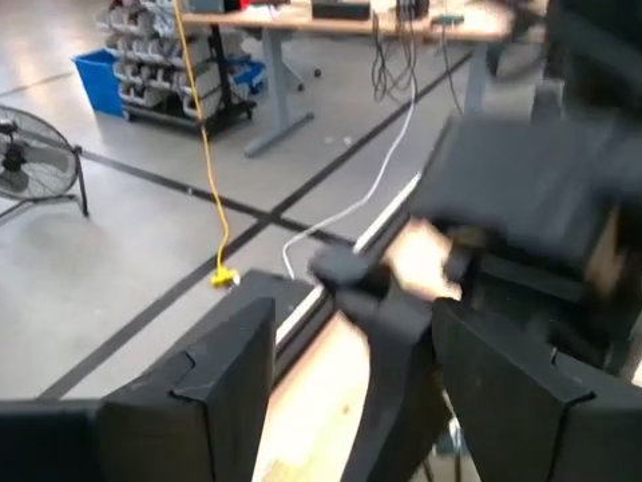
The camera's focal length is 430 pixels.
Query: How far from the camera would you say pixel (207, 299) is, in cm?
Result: 169.5 cm.
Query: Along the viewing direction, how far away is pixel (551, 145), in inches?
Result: 4.2 in from the camera.
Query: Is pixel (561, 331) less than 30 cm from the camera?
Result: Yes
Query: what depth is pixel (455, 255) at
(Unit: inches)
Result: It's roughly 6.0 in from the lens.
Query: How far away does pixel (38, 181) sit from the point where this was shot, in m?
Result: The depth is 2.238 m.
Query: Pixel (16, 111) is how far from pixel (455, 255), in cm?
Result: Approximately 251.4 cm.
